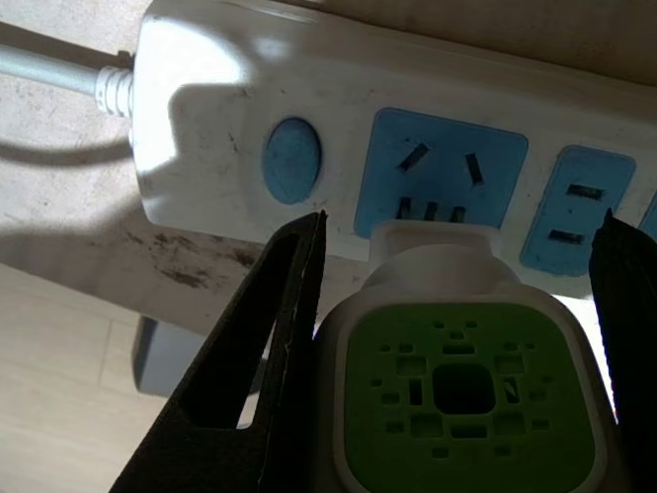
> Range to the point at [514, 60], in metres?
0.148m
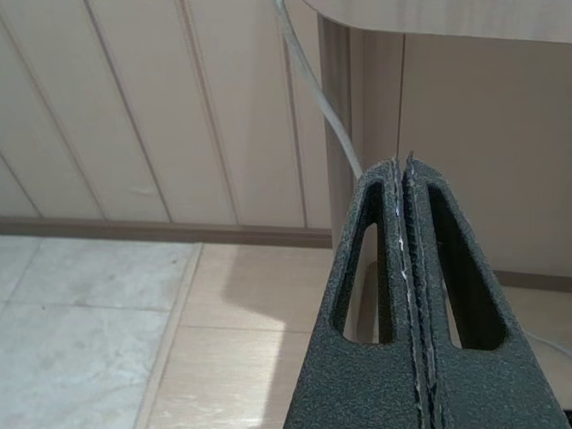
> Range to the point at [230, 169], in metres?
0.930m
